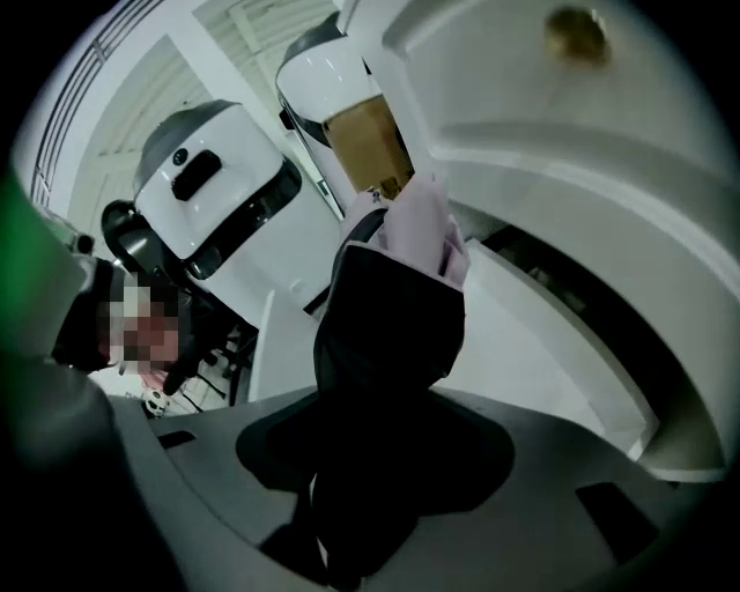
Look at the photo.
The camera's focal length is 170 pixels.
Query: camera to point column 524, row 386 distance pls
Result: about 155mm
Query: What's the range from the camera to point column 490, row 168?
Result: about 100mm
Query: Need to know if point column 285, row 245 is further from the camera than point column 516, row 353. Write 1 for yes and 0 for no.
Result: 1
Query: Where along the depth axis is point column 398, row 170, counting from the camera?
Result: about 294mm
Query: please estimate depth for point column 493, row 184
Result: about 109mm
